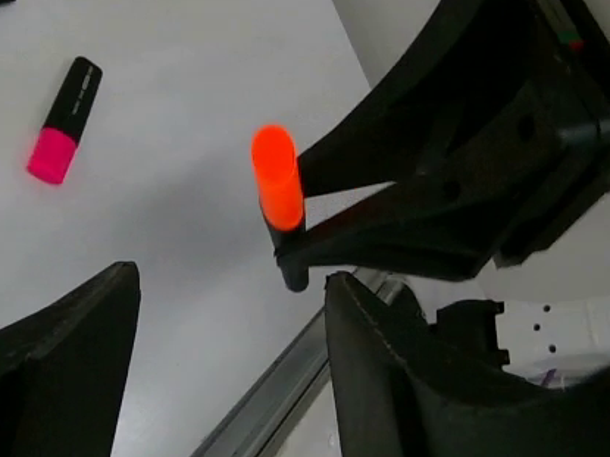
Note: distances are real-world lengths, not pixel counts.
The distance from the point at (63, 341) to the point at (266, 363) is 44.0 centimeters.
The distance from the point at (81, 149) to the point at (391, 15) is 53.1 centimeters.
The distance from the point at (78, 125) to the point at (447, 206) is 29.2 centimeters.
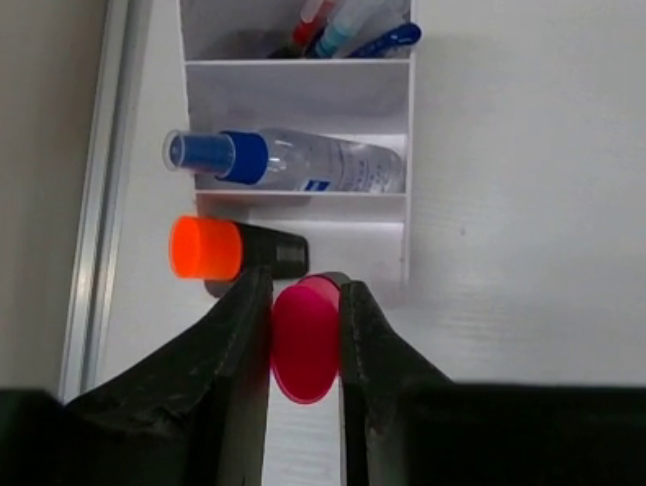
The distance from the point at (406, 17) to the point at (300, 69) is 4.8 centimeters.
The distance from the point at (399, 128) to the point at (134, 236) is 16.6 centimeters.
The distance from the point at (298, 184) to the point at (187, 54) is 7.3 centimeters.
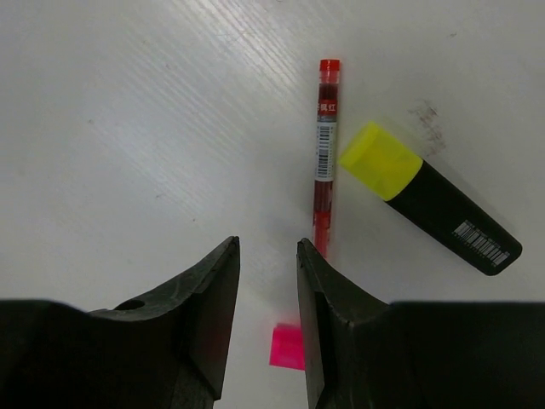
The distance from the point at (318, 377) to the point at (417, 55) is 14.6 centimeters.
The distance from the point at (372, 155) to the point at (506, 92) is 7.0 centimeters.
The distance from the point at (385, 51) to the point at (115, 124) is 14.7 centimeters.
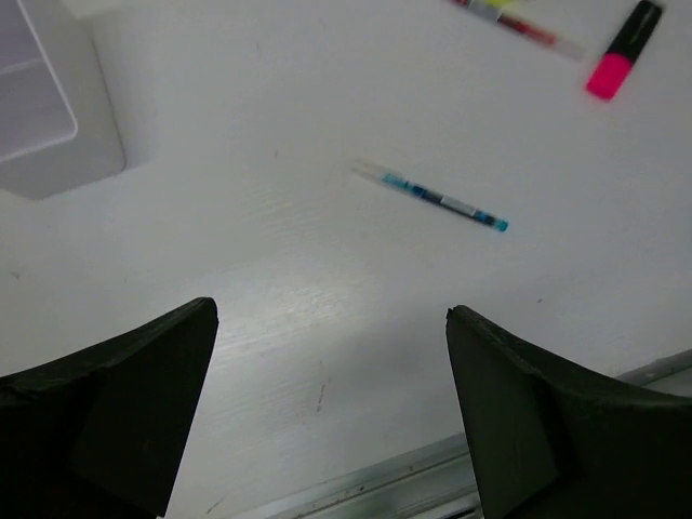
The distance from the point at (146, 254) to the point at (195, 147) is 10.2 centimeters.
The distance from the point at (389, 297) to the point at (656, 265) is 22.9 centimeters.
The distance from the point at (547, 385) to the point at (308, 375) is 28.5 centimeters.
